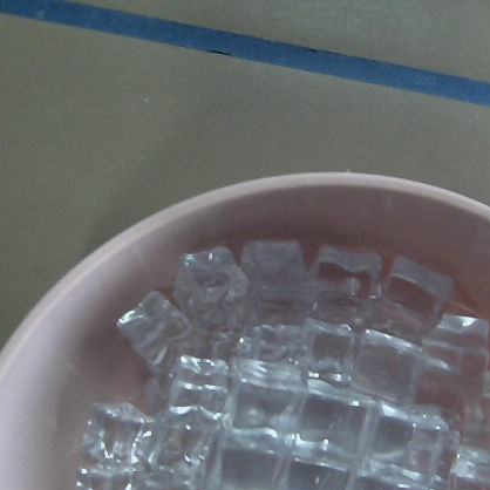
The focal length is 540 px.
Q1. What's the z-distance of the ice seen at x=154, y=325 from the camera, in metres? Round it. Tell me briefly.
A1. The ice seen at x=154, y=325 sits 0.19 metres from the camera.

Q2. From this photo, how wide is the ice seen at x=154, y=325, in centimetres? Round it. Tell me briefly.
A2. From the image, the width of the ice seen at x=154, y=325 is estimated at 2 centimetres.

